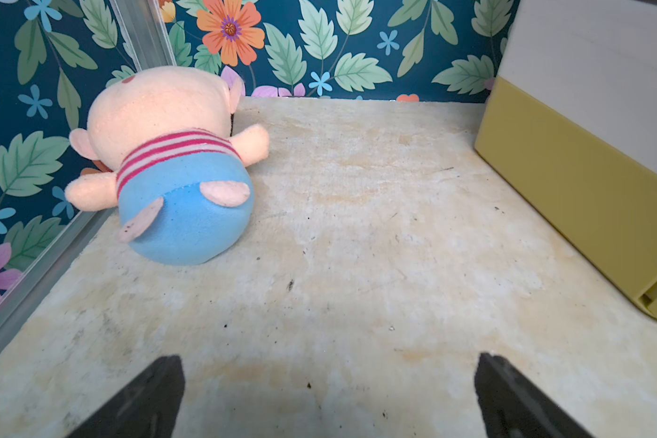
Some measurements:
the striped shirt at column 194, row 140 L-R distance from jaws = 0.096 metres to the left
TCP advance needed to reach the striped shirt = 0.147 metres
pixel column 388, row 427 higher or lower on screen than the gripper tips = lower
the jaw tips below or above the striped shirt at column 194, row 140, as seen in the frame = below
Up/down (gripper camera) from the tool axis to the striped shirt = up
